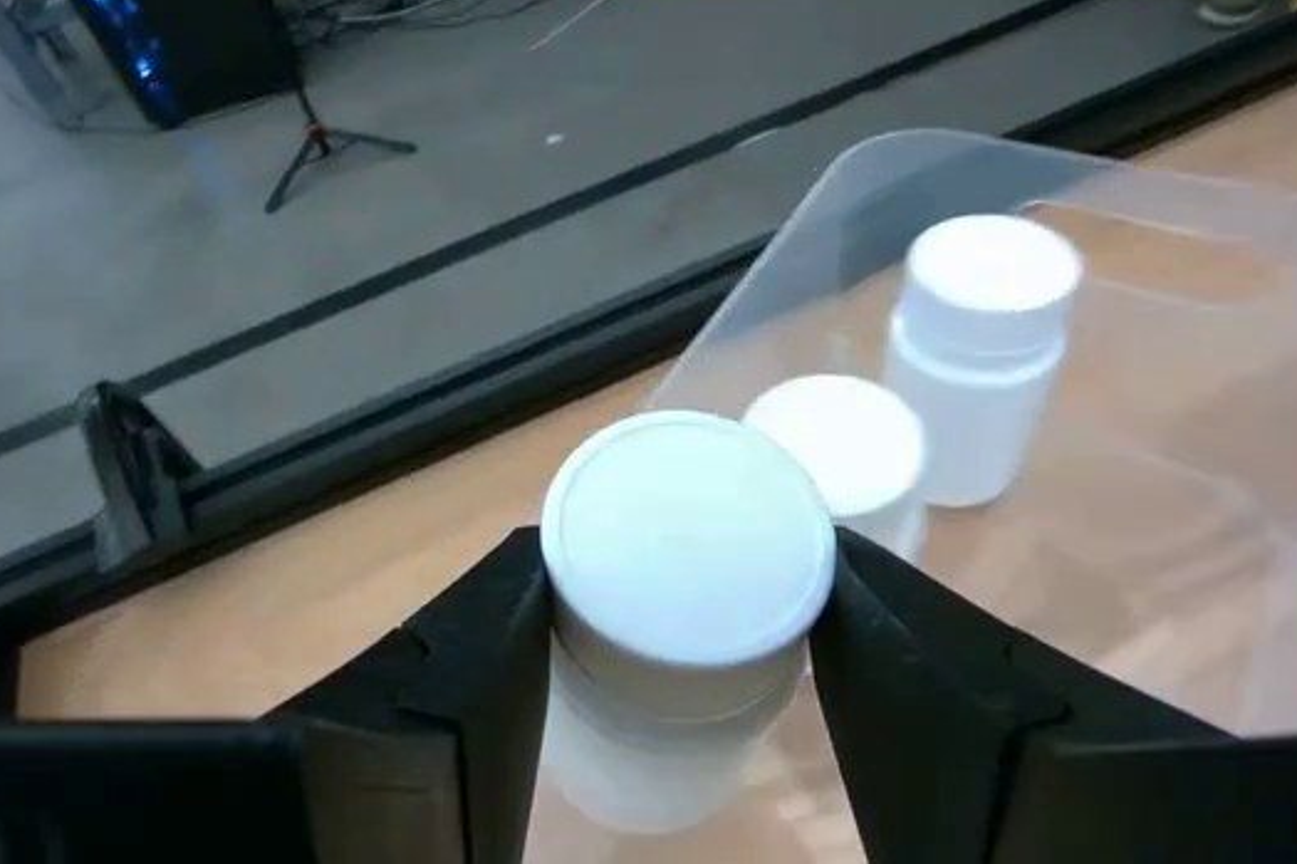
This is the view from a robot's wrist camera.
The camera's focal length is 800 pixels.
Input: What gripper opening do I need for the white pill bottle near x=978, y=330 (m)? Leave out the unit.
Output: 0.038
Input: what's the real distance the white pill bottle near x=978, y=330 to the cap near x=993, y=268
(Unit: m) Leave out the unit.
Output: 0.015
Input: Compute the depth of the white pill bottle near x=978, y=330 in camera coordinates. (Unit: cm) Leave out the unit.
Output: 17.3
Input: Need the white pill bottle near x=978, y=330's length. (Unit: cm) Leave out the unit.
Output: 7.5
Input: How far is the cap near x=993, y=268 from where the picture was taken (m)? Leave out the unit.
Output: 0.174
